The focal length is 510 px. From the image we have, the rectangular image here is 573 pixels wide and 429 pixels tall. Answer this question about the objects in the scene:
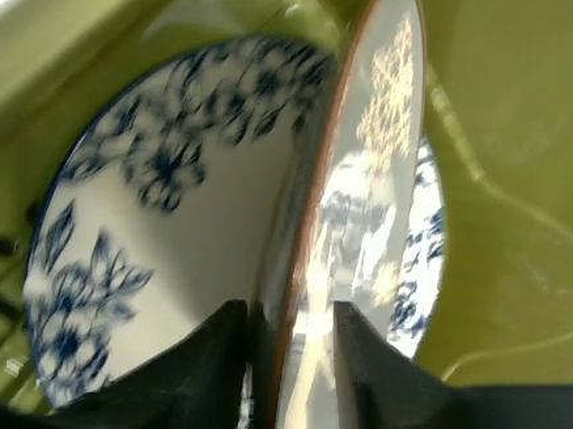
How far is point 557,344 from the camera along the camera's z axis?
25.7 centimetres

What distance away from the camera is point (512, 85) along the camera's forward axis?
22.2cm

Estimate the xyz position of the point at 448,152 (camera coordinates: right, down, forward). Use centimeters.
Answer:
(8.6, -3.3, 27.0)

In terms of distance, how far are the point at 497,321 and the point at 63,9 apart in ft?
0.85

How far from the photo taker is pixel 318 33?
0.758 ft

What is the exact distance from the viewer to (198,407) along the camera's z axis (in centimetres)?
8.4

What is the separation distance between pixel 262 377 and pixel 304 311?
0.02 metres

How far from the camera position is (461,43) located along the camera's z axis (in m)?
0.22

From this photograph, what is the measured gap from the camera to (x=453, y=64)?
0.767 feet

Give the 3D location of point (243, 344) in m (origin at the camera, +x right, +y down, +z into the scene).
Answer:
(-0.011, 0.035, 0.134)

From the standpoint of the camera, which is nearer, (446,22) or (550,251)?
(446,22)

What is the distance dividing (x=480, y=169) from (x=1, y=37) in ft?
0.74

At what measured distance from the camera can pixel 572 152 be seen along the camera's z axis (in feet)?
0.74

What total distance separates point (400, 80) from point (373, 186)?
35 mm

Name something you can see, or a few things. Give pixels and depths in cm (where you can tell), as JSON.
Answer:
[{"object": "bin wall", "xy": [542, 132], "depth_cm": 22.8}, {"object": "blue floral plate", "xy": [151, 237]}, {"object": "grey plate", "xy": [365, 198], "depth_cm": 15.0}]

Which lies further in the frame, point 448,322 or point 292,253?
point 448,322

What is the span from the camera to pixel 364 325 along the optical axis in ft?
0.39

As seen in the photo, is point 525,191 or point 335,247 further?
point 525,191
